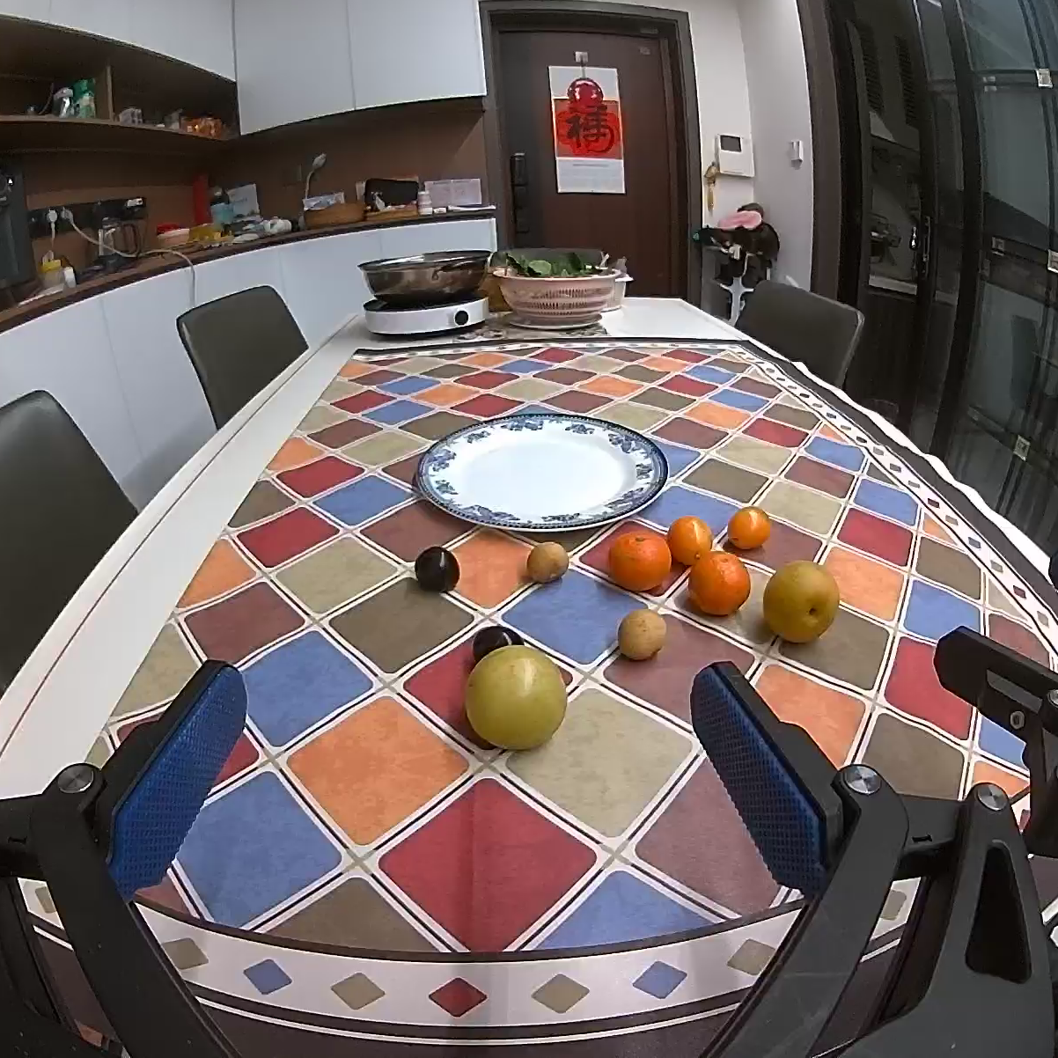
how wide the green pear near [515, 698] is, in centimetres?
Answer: Approx. 4.6 centimetres.
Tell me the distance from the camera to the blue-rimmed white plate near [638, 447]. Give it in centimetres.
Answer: Approx. 49.0 centimetres.
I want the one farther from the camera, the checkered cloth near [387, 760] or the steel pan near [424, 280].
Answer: The steel pan.
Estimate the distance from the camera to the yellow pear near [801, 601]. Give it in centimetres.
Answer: Approx. 26.0 centimetres.
